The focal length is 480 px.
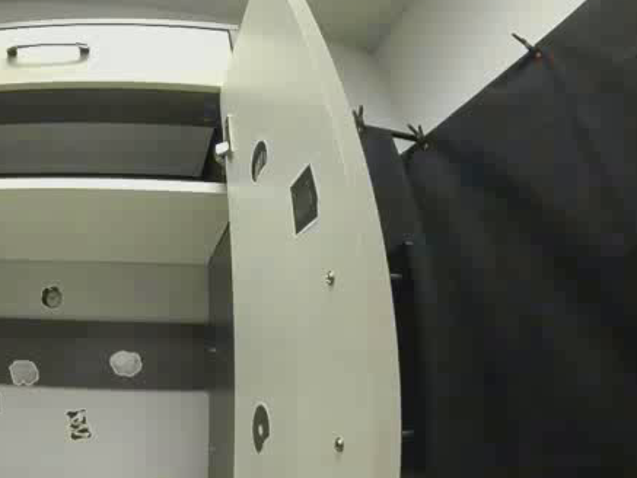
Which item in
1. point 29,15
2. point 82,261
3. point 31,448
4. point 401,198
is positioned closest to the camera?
point 31,448

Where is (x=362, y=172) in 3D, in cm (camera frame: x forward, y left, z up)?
(26.7, -2.7, 4.3)

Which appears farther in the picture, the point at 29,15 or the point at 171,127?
the point at 29,15

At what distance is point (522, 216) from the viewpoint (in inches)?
40.03

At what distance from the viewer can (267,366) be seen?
35.2 centimetres

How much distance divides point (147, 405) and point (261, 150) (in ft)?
1.60

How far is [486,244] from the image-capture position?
1087 millimetres

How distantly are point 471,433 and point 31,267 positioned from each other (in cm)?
98.2

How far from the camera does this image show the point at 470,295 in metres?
1.08

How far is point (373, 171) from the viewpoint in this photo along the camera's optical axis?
127.0 cm

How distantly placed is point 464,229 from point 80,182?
93.1 cm

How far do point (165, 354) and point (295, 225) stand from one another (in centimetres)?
47.1

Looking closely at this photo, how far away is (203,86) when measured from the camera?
0.57 metres

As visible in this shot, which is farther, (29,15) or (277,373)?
(29,15)

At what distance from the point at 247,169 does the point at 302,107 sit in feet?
0.48

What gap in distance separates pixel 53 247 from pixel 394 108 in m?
1.87

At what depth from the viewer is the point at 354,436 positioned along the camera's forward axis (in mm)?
214

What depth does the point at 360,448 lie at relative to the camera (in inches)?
8.12

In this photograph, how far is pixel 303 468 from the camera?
0.26 m

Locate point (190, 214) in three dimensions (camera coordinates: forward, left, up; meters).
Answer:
(0.589, 0.164, 0.036)

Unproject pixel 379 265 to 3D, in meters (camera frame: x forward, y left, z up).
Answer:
(0.237, -0.032, -0.014)

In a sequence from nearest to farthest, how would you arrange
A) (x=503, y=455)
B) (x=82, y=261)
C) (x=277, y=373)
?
1. (x=277, y=373)
2. (x=82, y=261)
3. (x=503, y=455)
